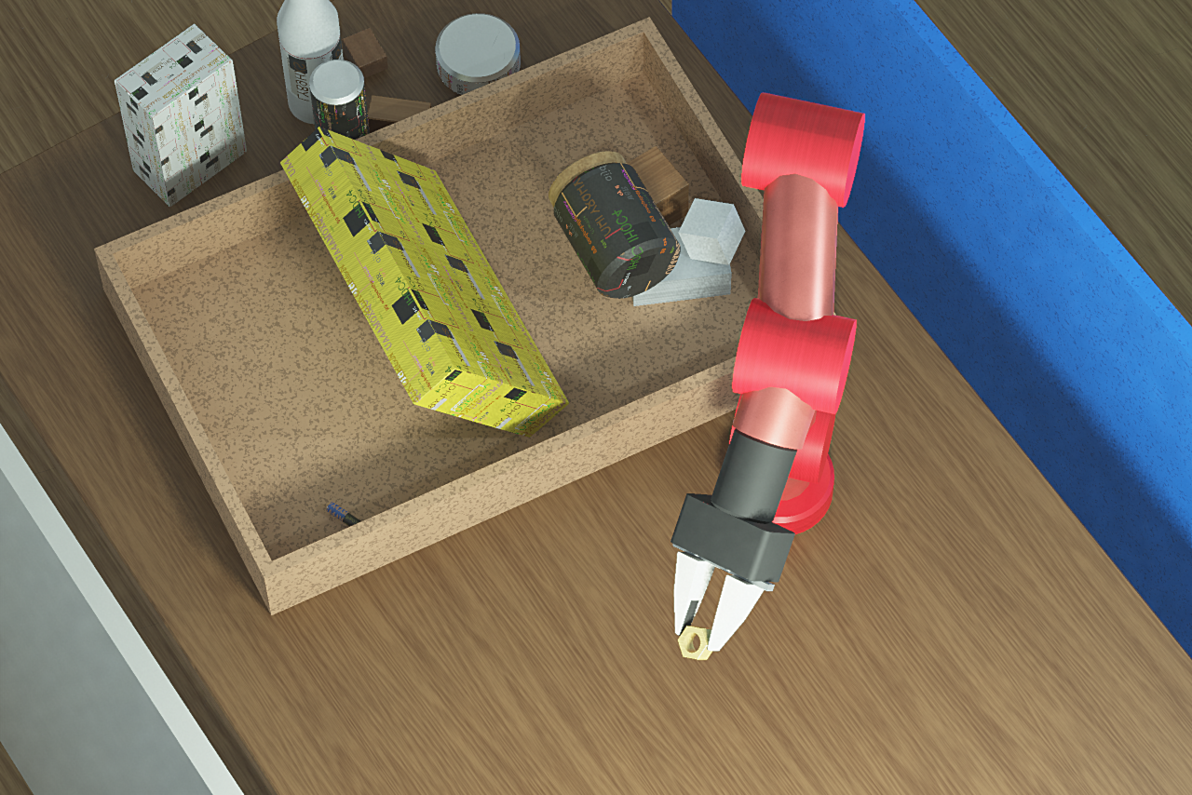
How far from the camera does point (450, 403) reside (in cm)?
350.0

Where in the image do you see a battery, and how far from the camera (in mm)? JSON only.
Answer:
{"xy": [342, 515], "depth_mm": 3577}

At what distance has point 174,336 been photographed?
368.8cm

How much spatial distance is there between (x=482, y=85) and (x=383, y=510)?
0.479 m

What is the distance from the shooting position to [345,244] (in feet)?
11.626

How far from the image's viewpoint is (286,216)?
3.742 m

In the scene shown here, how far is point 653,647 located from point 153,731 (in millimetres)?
611

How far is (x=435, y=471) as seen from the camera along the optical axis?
361.1 cm

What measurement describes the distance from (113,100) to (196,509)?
1.222 metres

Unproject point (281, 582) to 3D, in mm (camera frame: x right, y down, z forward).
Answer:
(-289, 170, 3496)

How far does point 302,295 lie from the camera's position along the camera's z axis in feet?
12.172

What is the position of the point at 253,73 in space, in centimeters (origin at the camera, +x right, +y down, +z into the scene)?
(-34.6, -32.9, 384.6)

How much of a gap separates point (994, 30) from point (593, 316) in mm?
1220

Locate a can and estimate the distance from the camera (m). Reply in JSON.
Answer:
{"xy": [476, 52], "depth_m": 3.813}

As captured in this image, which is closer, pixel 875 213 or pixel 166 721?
pixel 166 721

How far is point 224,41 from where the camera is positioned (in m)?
4.744

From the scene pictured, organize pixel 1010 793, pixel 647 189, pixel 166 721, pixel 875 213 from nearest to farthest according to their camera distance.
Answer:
1. pixel 166 721
2. pixel 1010 793
3. pixel 647 189
4. pixel 875 213

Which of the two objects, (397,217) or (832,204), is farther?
(397,217)

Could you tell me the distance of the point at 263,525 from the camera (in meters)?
3.584
